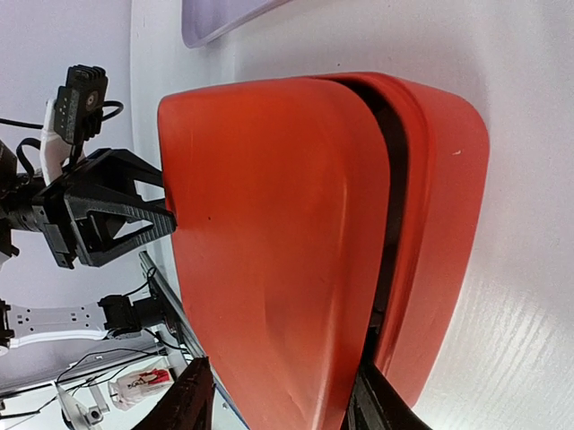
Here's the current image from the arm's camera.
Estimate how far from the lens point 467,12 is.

86 mm

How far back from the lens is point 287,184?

81 mm

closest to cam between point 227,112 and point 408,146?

point 408,146

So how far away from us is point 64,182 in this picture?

190 mm

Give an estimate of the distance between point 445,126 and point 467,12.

61 mm

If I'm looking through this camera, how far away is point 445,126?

74 mm

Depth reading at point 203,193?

145 mm

